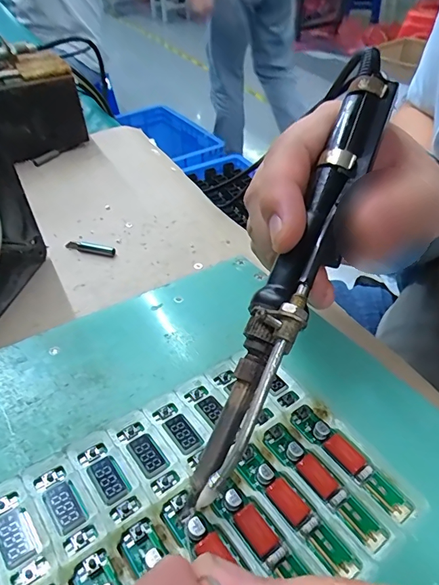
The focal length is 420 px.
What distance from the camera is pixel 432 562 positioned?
145mm

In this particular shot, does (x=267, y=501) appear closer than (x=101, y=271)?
Yes

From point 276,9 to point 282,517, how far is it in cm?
173.4

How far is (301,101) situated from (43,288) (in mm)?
1687

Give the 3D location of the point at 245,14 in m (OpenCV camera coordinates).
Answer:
(0.087, -0.931, 1.409)

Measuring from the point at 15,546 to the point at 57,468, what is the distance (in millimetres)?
29

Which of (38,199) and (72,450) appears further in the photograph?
(38,199)

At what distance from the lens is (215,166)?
119.6 centimetres

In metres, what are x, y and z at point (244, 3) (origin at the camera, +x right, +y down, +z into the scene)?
(0.083, -0.941, 1.367)

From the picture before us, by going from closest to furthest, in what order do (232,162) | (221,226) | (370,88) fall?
(370,88), (221,226), (232,162)

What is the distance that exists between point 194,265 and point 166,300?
0.233 feet

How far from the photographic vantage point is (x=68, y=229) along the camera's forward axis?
0.336m

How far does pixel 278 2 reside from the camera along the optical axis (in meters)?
1.485

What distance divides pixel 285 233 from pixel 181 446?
0.309ft

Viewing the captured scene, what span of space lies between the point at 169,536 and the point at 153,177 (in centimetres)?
33.4

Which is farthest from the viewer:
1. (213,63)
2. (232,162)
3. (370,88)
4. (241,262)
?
(213,63)

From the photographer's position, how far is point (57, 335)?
0.676ft

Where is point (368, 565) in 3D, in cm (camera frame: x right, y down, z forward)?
(5.1, 9.4, 14.4)

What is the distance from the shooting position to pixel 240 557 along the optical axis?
14.4 centimetres

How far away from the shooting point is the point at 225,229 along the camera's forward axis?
0.327m

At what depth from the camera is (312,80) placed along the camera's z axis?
67.18 inches

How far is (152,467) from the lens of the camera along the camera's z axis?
16.3cm

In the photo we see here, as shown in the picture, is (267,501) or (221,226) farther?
(221,226)
